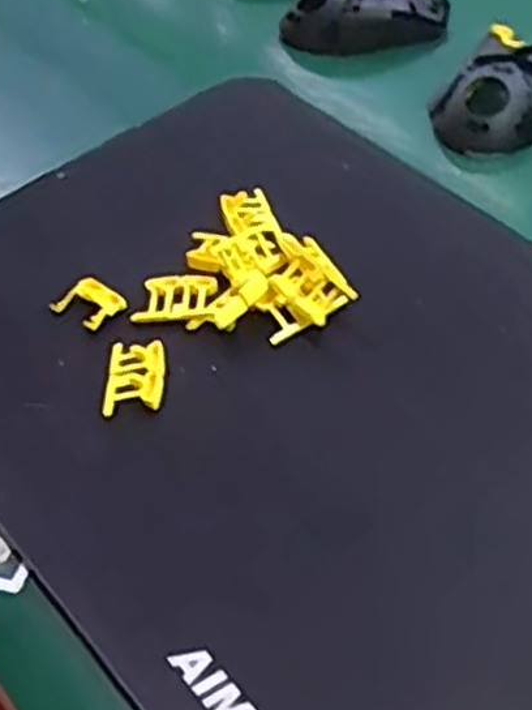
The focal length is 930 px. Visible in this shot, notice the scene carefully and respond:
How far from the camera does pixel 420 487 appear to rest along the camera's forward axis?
51.4cm

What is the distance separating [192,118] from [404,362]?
0.734 feet

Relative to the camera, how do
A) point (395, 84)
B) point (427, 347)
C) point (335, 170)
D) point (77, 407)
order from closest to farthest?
point (77, 407)
point (427, 347)
point (335, 170)
point (395, 84)

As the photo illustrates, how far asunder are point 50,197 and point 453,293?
9.81 inches

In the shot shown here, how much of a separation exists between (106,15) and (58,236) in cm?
26.9

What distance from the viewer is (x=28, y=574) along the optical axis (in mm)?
391

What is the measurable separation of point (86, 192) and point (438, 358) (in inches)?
9.54

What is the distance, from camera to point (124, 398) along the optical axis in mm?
443

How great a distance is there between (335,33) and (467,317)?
0.253m

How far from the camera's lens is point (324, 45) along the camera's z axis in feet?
2.147

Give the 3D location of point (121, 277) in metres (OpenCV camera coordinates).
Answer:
(-0.098, -0.053, 0.636)

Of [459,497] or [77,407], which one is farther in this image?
[459,497]

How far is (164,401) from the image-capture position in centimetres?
44.7

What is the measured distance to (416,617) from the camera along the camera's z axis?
512 millimetres

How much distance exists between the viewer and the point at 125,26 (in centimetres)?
78.4

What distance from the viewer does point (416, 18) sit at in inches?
25.72

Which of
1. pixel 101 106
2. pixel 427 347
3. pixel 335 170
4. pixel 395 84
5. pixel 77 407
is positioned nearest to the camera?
pixel 77 407

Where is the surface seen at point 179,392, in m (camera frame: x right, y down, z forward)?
(-0.042, 0.018, 0.450)

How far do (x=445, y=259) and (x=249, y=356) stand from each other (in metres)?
0.133

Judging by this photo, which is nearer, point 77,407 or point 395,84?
point 77,407

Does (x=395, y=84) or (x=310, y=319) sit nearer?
(x=310, y=319)

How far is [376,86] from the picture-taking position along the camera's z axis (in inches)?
26.12

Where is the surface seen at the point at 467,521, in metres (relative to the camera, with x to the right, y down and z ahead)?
(0.115, 0.095, 0.523)
